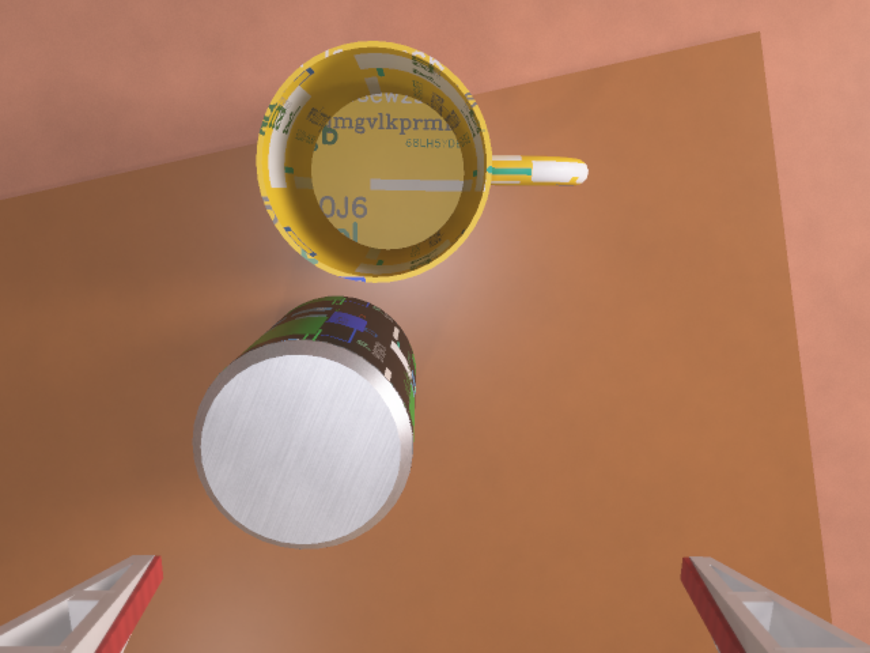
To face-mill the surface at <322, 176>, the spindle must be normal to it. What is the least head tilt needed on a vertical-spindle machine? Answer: about 0°
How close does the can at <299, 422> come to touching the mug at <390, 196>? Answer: about 20 millimeters
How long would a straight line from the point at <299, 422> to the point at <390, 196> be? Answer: about 132 millimeters
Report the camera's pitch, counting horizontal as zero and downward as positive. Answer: about 79°
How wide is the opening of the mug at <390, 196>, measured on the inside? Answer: about 75 millimeters
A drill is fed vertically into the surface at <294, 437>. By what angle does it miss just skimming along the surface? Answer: about 90°
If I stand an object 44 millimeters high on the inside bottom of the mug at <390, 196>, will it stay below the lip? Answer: yes
